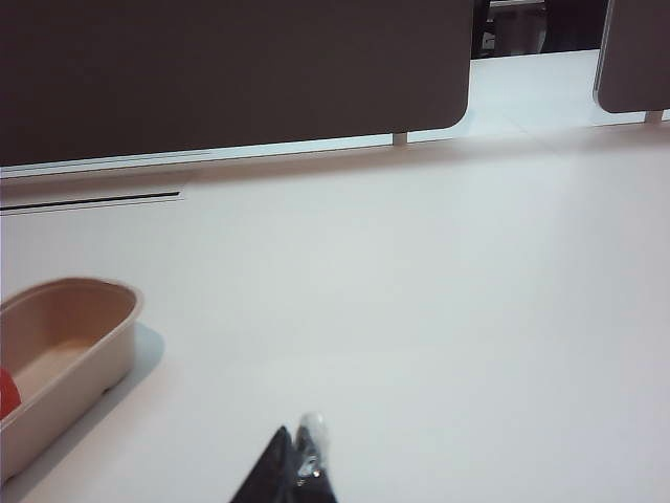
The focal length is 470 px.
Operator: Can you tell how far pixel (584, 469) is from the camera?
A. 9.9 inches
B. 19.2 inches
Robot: A.
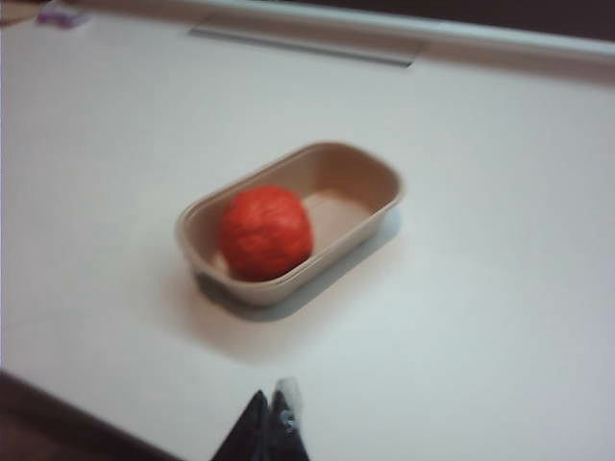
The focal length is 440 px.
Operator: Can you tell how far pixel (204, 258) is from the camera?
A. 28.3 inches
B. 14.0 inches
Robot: B.
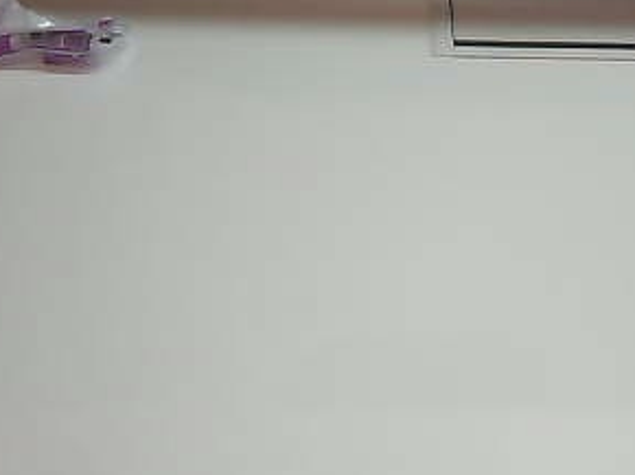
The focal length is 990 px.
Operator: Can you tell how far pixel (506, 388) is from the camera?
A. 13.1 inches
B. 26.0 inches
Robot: A.
